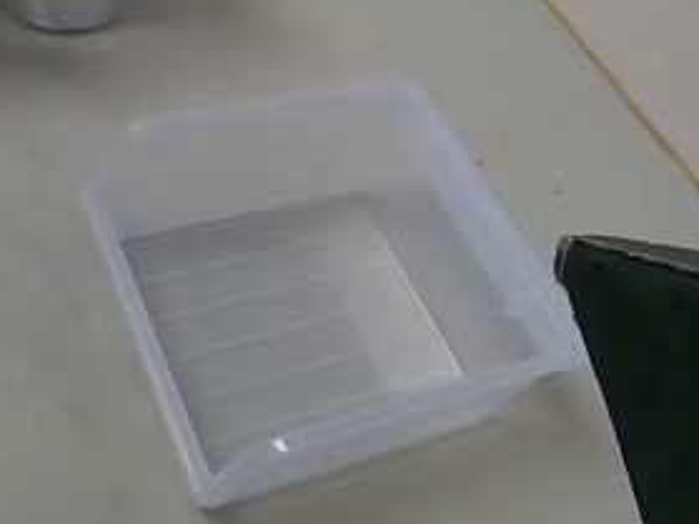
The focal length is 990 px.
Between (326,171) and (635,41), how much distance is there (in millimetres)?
156

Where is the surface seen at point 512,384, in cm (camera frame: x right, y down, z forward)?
(4.1, 3.1, 27.0)

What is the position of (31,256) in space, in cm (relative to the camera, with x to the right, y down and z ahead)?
(-8.6, -0.1, 26.0)

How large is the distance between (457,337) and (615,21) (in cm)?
17.6

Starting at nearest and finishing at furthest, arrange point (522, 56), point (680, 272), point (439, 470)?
point (680, 272), point (439, 470), point (522, 56)

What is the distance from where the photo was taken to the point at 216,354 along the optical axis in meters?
0.261

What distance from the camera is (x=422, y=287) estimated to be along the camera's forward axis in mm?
294

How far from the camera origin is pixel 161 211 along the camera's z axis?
28.0 centimetres

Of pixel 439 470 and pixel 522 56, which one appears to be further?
pixel 522 56

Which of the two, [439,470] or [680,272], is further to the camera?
[439,470]

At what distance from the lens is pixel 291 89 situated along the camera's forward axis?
0.327 m

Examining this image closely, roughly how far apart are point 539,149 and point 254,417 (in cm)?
14.5

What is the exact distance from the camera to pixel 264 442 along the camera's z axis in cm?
24.9

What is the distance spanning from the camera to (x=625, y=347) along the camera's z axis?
98 millimetres

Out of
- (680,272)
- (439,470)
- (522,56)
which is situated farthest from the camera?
(522,56)

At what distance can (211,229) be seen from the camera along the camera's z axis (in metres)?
0.283

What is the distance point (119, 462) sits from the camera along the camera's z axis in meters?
0.235

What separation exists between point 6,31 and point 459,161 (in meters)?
0.150

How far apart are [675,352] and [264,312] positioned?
0.625ft

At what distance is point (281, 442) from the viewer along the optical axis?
9.38 inches

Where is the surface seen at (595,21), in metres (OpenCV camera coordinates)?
(0.093, -0.093, 0.396)

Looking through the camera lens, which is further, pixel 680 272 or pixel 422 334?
pixel 422 334
